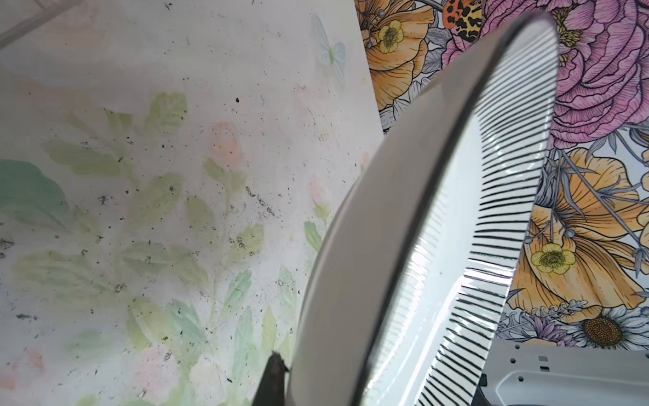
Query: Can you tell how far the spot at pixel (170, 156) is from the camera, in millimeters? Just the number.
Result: 247
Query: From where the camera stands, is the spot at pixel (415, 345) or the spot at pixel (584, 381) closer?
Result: spot at pixel (415, 345)
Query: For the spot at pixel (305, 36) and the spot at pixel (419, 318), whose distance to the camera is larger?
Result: spot at pixel (305, 36)
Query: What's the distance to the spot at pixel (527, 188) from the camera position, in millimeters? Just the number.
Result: 176
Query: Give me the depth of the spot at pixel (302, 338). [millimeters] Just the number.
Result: 73
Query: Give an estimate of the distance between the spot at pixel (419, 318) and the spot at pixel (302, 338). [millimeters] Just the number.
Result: 130
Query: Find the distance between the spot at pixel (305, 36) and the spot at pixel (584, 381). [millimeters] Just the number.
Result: 521
